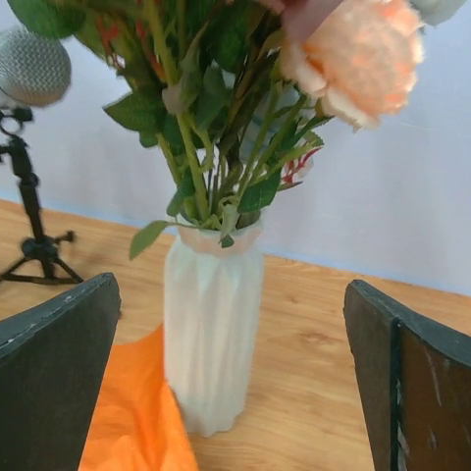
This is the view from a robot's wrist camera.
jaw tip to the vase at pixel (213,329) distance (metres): 0.181
